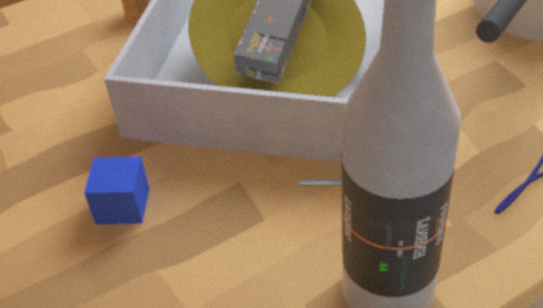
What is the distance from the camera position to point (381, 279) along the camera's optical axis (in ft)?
1.729

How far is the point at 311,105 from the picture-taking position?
656 mm

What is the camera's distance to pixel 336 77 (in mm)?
771

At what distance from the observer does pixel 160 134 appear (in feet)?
2.385

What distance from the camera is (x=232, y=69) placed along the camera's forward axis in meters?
0.767

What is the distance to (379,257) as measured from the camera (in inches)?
20.08

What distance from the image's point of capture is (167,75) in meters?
0.805

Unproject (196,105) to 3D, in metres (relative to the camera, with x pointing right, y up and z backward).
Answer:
(-0.070, 0.045, -0.688)

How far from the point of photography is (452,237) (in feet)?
2.050

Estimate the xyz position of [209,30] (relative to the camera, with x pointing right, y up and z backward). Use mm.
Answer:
(-65, 130, -780)

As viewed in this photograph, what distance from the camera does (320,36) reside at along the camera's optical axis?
31.48 inches
